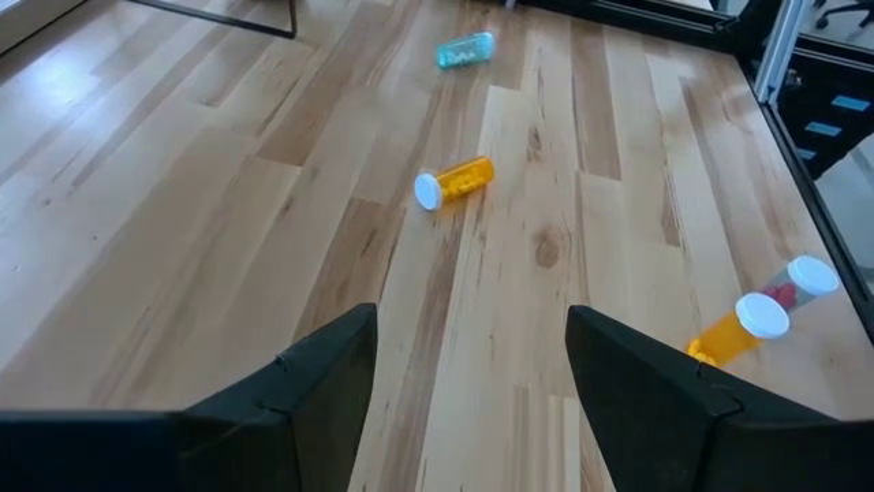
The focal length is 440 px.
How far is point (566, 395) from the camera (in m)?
0.269
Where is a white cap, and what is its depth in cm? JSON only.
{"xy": [762, 316], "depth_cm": 24.9}
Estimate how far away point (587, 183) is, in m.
0.388
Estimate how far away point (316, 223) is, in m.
0.317
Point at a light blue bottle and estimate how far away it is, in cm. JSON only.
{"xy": [466, 49], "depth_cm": 46.3}
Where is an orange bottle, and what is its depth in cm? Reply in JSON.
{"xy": [439, 189], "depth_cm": 32.9}
